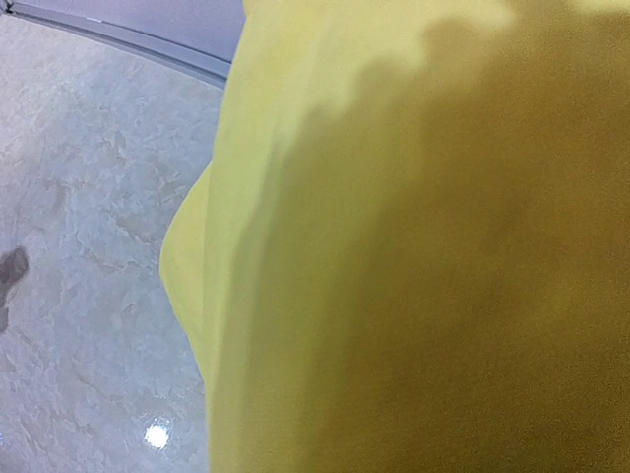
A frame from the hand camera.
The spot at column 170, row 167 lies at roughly 33 cm from the camera.
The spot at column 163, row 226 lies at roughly 32 cm from the camera.
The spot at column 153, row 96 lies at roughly 35 cm from the camera.
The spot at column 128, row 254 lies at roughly 31 cm from the camera.
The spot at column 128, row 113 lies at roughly 34 cm from the camera.
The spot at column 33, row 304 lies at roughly 29 cm from the camera.
